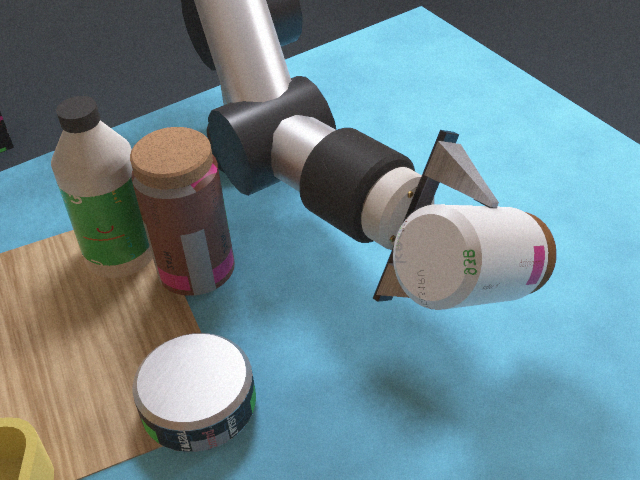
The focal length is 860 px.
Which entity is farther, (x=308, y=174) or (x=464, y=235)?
(x=308, y=174)

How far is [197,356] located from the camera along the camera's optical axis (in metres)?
0.62

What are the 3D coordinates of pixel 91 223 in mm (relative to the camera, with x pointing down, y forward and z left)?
(-13, 685, 183)

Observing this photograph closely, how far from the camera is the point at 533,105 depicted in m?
0.88

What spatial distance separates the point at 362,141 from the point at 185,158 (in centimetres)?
13.0

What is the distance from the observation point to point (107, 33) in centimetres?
238.2

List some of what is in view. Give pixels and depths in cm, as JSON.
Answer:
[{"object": "jar", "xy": [472, 255], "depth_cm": 51.1}]

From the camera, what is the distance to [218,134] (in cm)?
68.6

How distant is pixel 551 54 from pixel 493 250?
5.892 ft

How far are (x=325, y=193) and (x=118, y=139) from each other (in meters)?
0.18

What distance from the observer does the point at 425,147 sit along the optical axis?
83.6 cm

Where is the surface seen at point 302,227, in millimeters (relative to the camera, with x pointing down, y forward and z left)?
(-11, 763, 16)

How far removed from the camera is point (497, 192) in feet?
2.57

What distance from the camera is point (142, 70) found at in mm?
2236

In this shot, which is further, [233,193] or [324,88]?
[324,88]

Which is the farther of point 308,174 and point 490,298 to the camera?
point 308,174

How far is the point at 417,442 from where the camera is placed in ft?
1.96

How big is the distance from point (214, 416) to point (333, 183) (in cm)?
18.1
